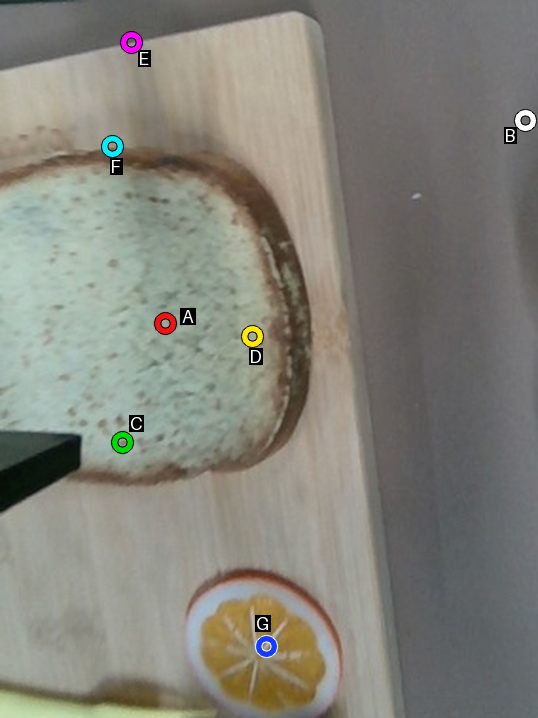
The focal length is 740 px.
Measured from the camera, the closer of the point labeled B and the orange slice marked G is the point labeled B.
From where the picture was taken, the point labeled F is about 24.4 centimetres away.
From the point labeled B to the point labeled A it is 12.6 centimetres.
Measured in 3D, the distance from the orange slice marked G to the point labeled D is 11.4 centimetres.
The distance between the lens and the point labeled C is 25.3 centimetres.
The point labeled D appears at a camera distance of 22.5 centimetres.
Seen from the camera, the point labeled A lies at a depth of 23.5 centimetres.
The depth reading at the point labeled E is 24.2 centimetres.
